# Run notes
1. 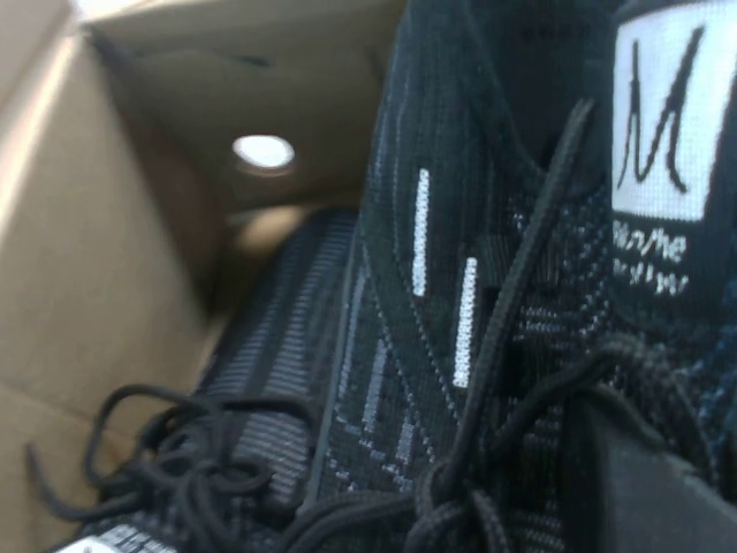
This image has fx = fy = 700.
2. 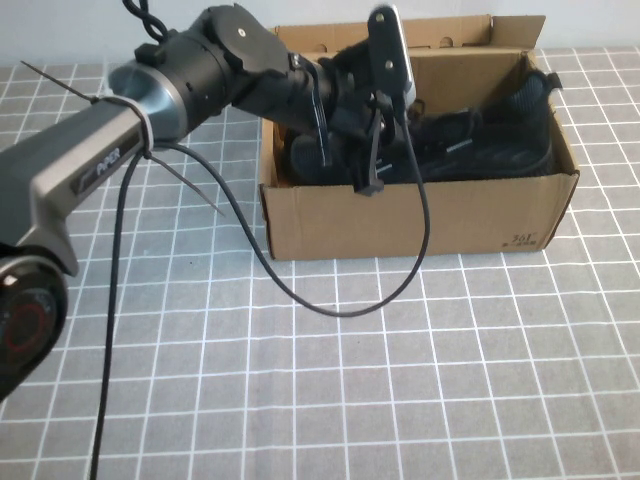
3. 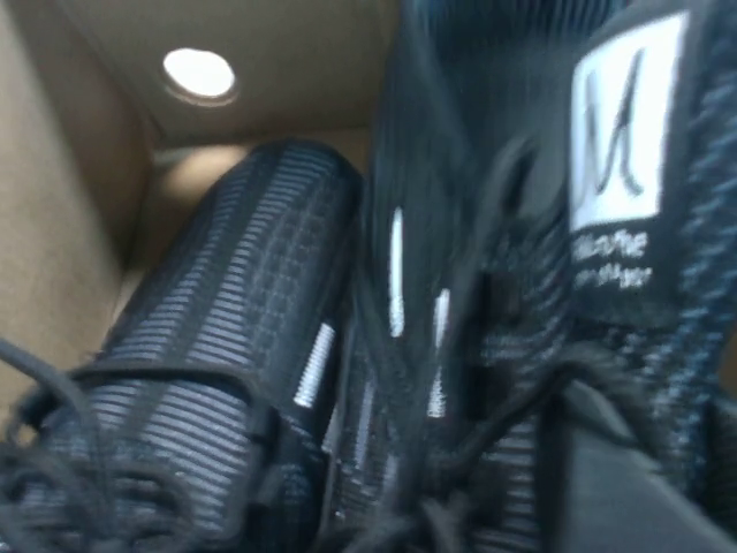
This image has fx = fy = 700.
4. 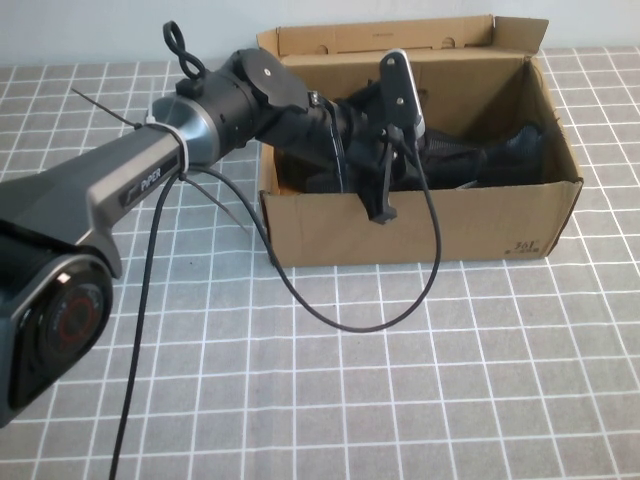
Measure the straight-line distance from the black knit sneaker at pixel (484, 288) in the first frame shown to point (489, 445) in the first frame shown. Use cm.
3.0cm

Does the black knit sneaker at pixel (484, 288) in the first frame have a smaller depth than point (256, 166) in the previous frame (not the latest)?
yes

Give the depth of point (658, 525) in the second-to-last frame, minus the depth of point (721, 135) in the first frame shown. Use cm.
-2.4cm

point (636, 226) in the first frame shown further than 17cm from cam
no

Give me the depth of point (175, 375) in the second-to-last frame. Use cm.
15.7cm

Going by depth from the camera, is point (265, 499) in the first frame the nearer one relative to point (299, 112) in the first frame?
yes

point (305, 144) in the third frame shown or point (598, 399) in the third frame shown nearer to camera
point (598, 399) in the third frame shown

